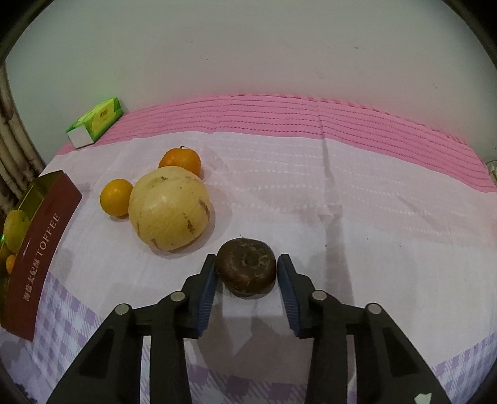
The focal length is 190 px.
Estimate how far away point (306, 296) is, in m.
0.08
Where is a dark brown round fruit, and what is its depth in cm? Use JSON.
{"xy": [246, 269], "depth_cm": 10.0}
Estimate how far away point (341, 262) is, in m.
0.12
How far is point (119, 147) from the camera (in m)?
0.26
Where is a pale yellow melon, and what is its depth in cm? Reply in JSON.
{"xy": [171, 207], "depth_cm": 11.1}
